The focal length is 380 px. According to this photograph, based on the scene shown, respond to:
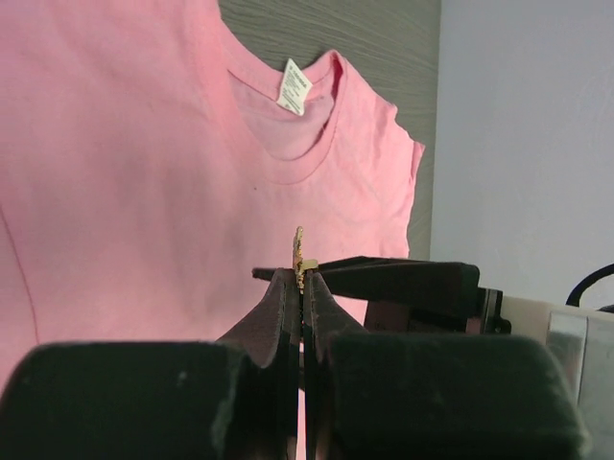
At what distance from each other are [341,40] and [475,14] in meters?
0.468

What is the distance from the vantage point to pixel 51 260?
155mm

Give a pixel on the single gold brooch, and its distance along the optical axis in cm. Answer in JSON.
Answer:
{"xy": [299, 251], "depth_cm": 14.4}

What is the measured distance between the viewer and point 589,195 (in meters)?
0.652

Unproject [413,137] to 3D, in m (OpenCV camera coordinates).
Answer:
(0.165, -0.149, 0.591)

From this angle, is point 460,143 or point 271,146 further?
point 460,143

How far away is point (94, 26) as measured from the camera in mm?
162

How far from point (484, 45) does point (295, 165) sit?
0.575 meters

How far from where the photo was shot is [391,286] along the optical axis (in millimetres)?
179

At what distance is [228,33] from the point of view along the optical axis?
0.753 ft

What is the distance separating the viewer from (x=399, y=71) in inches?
19.97

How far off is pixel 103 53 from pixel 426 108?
58.2 centimetres

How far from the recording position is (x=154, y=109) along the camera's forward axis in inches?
7.55

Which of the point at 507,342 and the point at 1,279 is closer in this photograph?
the point at 507,342

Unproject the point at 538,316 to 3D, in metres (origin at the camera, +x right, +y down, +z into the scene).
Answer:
(0.093, 0.034, 0.150)

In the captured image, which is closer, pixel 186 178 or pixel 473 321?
pixel 473 321

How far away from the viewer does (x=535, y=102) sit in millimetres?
660

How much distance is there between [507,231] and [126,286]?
2.385ft
